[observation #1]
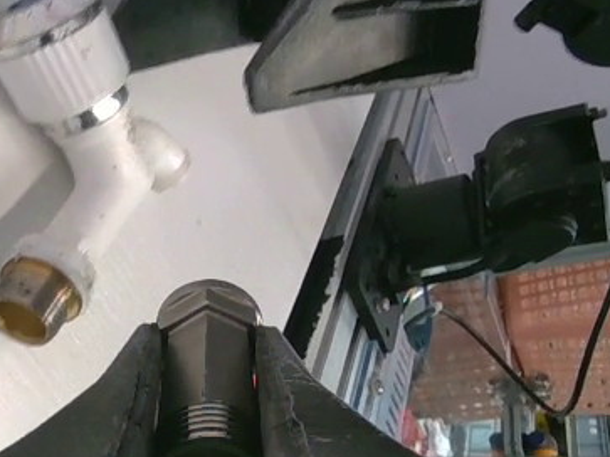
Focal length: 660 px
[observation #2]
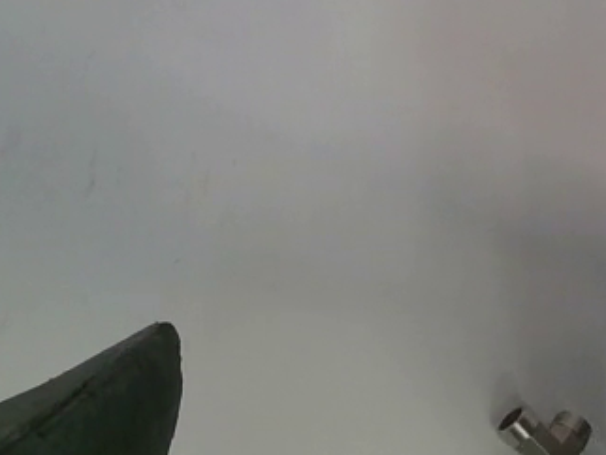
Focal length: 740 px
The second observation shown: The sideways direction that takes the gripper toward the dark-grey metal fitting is right.
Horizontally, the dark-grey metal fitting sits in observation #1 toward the left.
